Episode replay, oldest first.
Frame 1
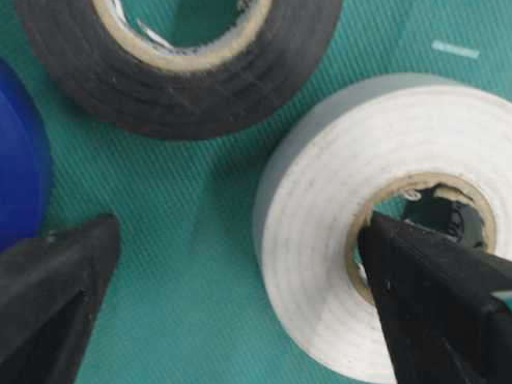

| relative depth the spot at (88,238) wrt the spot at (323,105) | -0.027 m. |
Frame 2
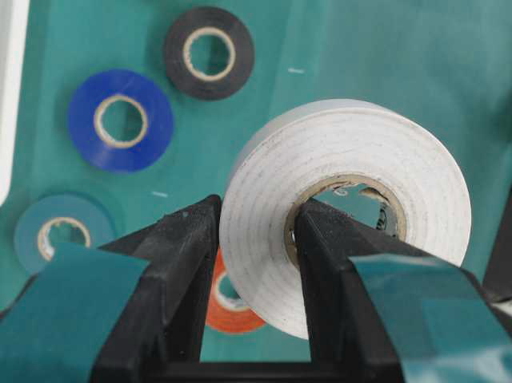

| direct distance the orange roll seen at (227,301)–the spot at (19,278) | 0.169 m. |
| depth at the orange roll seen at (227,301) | 0.428 m. |
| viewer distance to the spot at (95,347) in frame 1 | 0.178 m. |
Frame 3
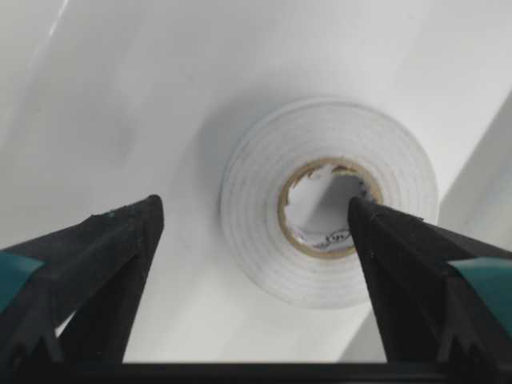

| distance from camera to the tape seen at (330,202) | 0.193 m. |
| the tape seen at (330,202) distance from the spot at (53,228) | 0.105 m. |
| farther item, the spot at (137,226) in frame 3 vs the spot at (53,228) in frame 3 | The spot at (53,228) in frame 3. |
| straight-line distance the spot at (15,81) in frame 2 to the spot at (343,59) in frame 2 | 0.248 m. |
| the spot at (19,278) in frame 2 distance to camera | 0.405 m. |
